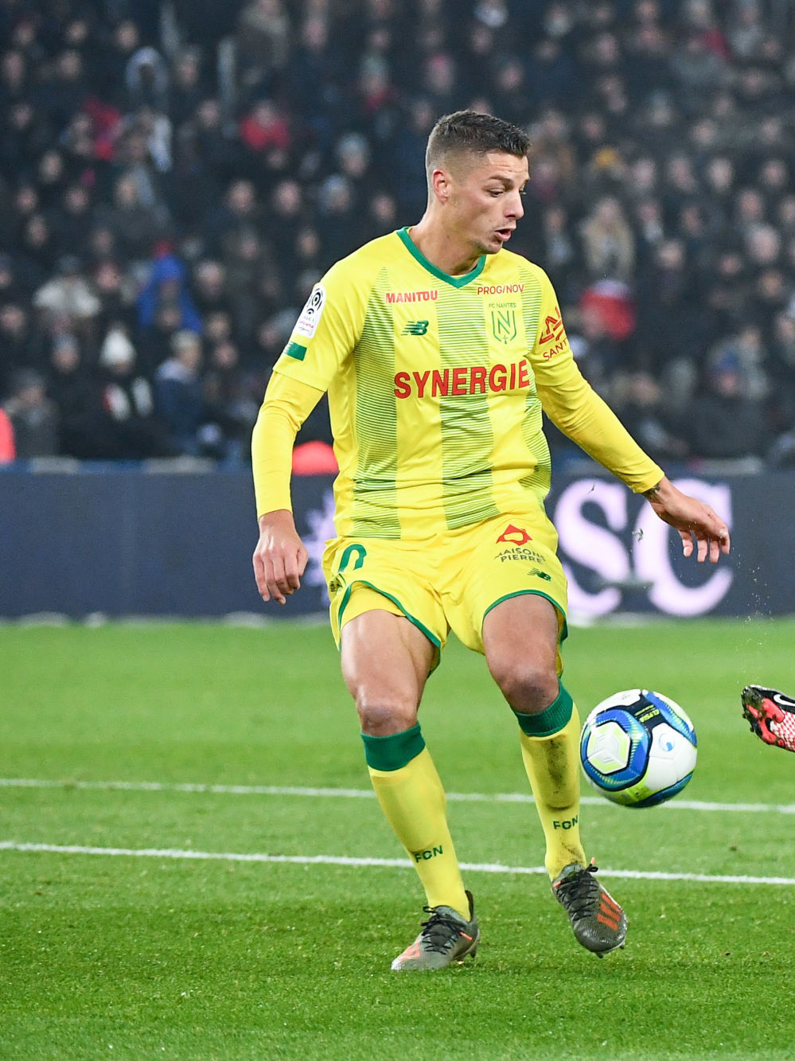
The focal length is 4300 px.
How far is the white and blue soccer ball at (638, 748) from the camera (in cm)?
991.4
